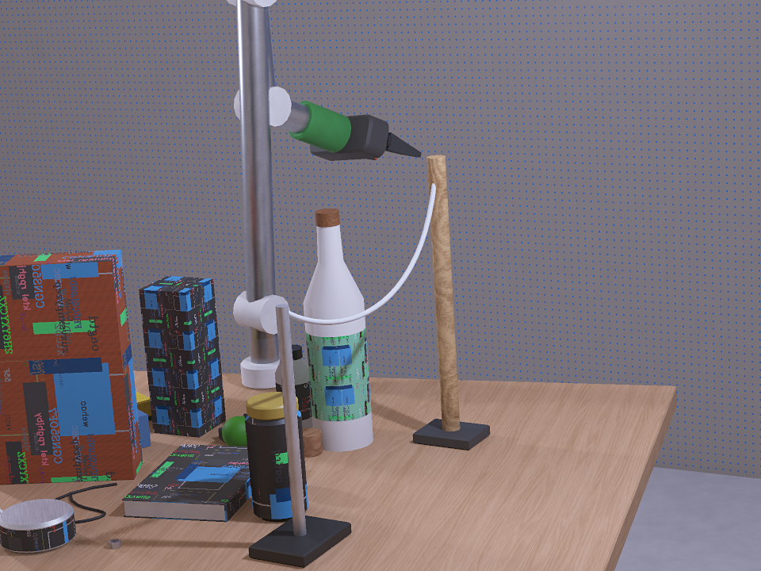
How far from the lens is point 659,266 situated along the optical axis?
4.350m

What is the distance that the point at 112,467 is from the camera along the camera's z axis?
2.126 m

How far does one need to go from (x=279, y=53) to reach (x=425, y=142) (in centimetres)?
48.4

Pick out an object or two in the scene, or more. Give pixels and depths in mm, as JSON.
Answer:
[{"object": "book", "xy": [193, 485], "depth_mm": 2036}]

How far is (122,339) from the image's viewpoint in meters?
2.099

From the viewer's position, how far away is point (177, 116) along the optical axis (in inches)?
192.97

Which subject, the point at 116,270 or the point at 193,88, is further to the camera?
the point at 193,88

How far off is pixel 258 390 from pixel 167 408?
20.1 cm

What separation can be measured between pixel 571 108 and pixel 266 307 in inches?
82.33

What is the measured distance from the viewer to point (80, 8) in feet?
16.271

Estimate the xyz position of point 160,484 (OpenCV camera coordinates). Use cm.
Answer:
(-26.0, 23.4, 204.8)

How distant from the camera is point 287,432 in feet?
6.091

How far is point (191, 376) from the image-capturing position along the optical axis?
2.246 m

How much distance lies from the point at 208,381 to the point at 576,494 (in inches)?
21.53

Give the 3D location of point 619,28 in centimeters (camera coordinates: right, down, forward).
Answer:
(58.4, -62.9, 424.1)

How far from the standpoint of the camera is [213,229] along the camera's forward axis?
494.2 centimetres

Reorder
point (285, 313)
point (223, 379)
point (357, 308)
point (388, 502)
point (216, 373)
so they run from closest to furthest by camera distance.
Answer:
point (285, 313), point (388, 502), point (357, 308), point (216, 373), point (223, 379)

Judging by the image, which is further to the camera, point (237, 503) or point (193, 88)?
point (193, 88)
